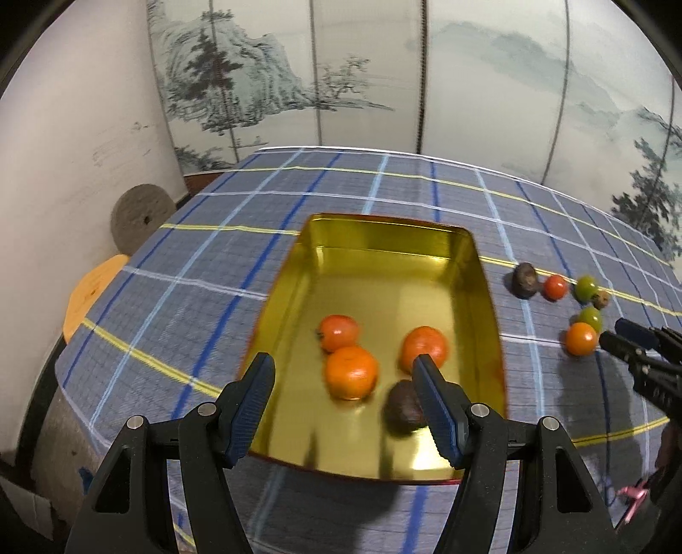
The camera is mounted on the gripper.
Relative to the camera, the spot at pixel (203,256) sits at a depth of 31.4 cm.
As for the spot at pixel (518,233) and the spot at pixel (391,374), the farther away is the spot at pixel (518,233).
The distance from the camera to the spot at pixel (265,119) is 103.6 cm.
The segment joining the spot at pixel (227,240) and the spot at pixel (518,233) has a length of 42.9 cm.
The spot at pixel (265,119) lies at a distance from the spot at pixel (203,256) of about 107.5 cm.
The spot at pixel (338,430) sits 17.3 cm from the camera.
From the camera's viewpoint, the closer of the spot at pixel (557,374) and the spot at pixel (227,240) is the spot at pixel (557,374).
